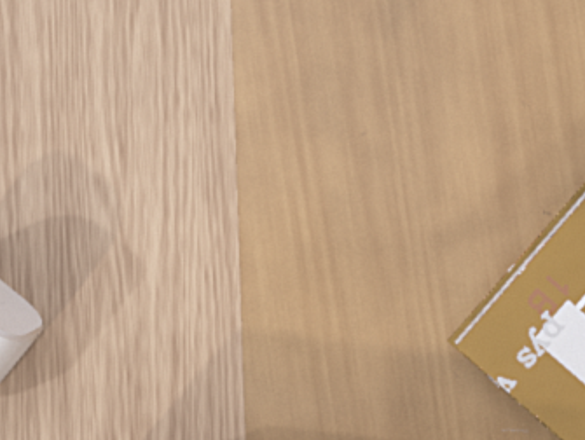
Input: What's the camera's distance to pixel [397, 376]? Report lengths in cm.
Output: 21.5 centimetres.
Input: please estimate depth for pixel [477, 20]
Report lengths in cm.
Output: 21.7 centimetres.
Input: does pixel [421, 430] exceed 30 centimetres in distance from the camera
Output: No.
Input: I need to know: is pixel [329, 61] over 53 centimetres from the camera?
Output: No.
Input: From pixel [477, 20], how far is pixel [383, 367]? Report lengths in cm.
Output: 12.5 centimetres.
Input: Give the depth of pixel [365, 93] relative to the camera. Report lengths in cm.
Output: 21.4 centimetres.
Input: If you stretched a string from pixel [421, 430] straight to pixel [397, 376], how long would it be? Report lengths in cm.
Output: 2.1 centimetres.
